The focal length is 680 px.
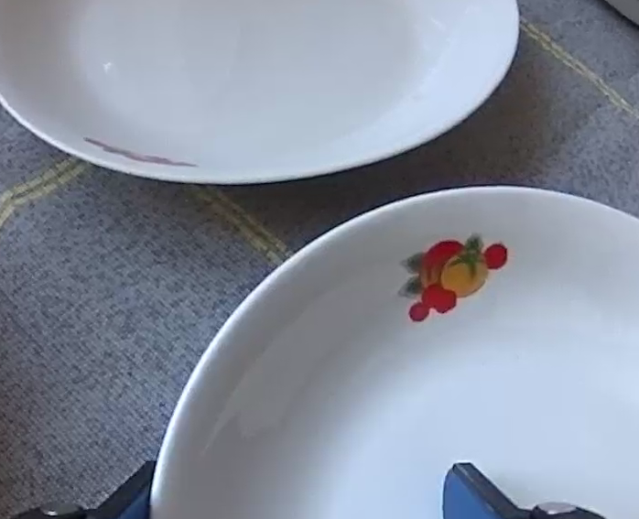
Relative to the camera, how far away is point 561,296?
172 millimetres

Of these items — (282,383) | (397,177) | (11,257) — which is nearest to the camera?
(282,383)

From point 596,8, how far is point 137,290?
234 millimetres

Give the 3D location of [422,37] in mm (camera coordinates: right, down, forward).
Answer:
(37, -80, 236)

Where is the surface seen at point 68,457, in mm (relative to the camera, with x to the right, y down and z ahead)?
(-64, 49, 161)

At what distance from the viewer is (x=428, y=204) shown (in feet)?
0.54

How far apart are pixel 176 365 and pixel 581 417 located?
0.353 feet

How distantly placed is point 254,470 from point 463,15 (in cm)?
17.1

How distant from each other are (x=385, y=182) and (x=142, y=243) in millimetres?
77

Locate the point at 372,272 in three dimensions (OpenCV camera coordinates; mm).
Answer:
(12, 3, 162)

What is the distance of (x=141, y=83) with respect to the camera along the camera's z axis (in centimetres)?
21.8

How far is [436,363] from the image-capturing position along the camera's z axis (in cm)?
16.8

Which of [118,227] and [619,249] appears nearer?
[619,249]

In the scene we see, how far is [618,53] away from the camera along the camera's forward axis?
0.871 feet

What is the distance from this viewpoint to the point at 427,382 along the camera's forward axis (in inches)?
6.56

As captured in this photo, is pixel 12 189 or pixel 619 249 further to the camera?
pixel 12 189

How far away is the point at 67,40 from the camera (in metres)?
0.22

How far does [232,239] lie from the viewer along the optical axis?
7.79 inches

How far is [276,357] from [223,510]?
3.6 cm

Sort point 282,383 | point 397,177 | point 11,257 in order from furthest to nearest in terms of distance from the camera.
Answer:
point 397,177
point 11,257
point 282,383

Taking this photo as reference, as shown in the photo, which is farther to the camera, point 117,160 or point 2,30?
point 2,30

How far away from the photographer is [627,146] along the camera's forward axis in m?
0.24
